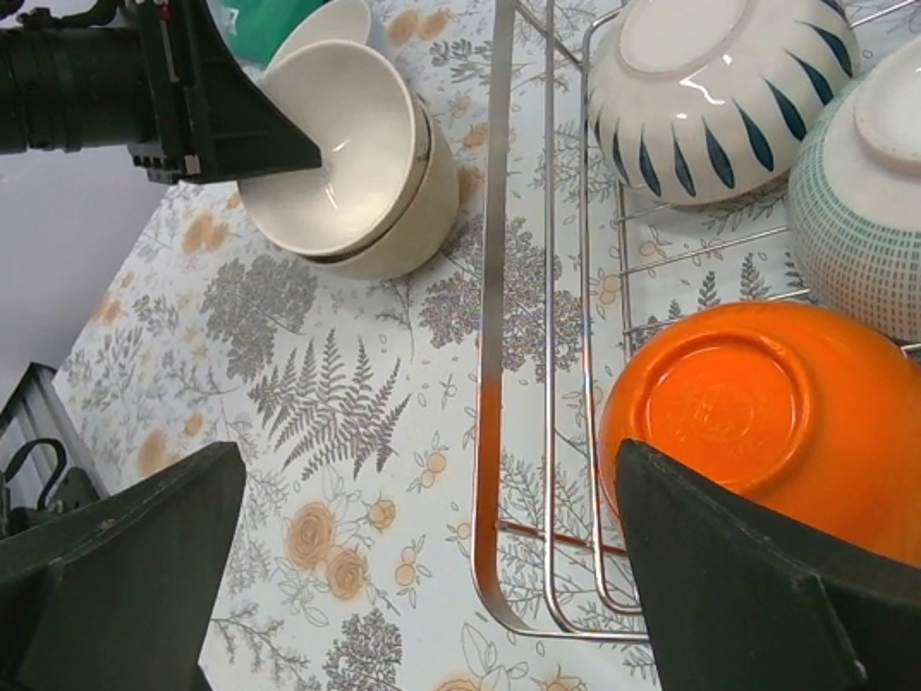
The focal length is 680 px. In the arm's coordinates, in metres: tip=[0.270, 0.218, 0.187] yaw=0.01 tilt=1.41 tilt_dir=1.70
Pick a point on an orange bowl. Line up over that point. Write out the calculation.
Orange bowl: pixel (786, 401)
Going straight down, the gripper lands at: (683, 581)
Error right in the image ≈ 0.062 m
Error up in the image ≈ 0.031 m
Image right, in the arm's axes = (cos(yaw), sin(yaw)) = (cos(0.01), sin(0.01)) = (1.000, 0.010)
Image up, in the arm's axes = (-sin(yaw), cos(yaw)) = (-0.010, 1.000)
Move = error right × image right + error up × image up = 0.062 × (1.000, 0.010) + 0.031 × (-0.010, 1.000) = (0.062, 0.032) m
Target = tip + move = (0.270, 0.218) + (0.062, 0.032) = (0.332, 0.250) m
Length of the move = √(0.062² + 0.032²) = 0.070 m
Lined up to begin with (within 0.02 m)? 0.070 ≥ 0.02, so no
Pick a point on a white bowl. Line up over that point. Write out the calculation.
White bowl: pixel (725, 61)
Going straight down, the gripper lands at: (683, 581)
Error right in the image ≈ 0.074 m
Error up in the image ≈ 0.170 m
Image right, in the arm's axes = (cos(yaw), sin(yaw)) = (cos(0.01), sin(0.01)) = (1.000, 0.010)
Image up, in the arm's axes = (-sin(yaw), cos(yaw)) = (-0.010, 1.000)
Move = error right × image right + error up × image up = 0.074 × (1.000, 0.010) + 0.170 × (-0.010, 1.000) = (0.072, 0.171) m
Target = tip + move = (0.270, 0.218) + (0.072, 0.171) = (0.342, 0.389) m
Length of the move = √(0.072² + 0.171²) = 0.186 m
Lined up to begin with (within 0.02 m)? 0.186 ≥ 0.02, so no
